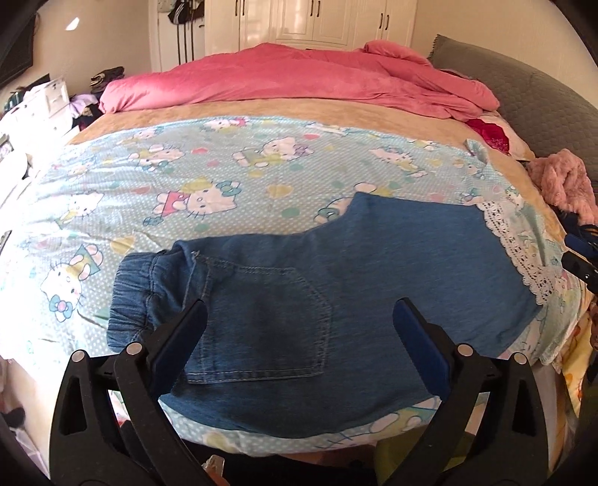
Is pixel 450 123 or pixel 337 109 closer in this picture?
pixel 337 109

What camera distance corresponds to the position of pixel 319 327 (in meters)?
0.17

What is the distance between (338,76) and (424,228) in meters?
0.68

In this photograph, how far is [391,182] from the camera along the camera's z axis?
341 mm

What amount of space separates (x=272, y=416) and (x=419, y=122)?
0.87 metres

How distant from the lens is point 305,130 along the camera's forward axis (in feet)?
1.43

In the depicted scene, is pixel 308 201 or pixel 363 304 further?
pixel 308 201

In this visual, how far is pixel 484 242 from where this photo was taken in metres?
0.25

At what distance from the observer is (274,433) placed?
108mm

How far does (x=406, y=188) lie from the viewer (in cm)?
33.5

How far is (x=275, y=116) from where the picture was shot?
0.47 meters

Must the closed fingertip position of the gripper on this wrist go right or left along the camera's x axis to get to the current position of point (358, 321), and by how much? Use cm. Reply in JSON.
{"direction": "right", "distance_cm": 5.0}

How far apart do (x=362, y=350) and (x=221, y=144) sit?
0.40 meters

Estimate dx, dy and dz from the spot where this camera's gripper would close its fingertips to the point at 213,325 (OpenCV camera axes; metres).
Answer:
(-0.059, 0.025, 0.012)

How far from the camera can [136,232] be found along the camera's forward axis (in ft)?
0.78

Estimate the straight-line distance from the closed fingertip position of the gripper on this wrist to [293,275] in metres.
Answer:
0.07

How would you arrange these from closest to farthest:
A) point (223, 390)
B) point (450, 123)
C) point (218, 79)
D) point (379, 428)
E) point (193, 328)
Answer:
point (193, 328), point (223, 390), point (379, 428), point (218, 79), point (450, 123)

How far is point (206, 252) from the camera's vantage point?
185mm

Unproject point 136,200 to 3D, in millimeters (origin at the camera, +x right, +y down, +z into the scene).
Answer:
(-239, -56, 276)

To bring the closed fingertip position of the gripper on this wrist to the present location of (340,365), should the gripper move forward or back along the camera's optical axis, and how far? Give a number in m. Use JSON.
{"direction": "forward", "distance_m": 0.023}

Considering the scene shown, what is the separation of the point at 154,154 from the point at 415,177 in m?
0.49

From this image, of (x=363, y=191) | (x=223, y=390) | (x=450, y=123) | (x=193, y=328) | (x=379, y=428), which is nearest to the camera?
(x=193, y=328)

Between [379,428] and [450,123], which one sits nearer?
[379,428]

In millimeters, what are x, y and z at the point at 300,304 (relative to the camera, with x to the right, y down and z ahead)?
(2, 54, 186)

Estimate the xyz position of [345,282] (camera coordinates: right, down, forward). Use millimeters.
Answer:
(42, 39, 202)

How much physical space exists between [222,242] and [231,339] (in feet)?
0.31

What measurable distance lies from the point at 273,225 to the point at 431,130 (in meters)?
0.66
